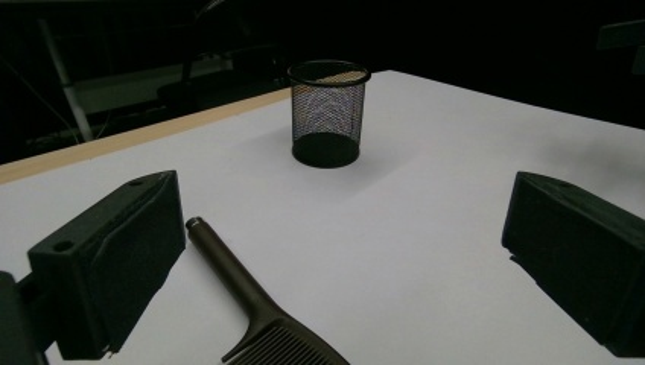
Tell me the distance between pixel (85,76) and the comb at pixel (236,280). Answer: 160.9 cm
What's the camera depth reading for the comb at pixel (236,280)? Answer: 22.4 cm
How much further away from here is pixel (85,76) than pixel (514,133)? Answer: 93.4 cm
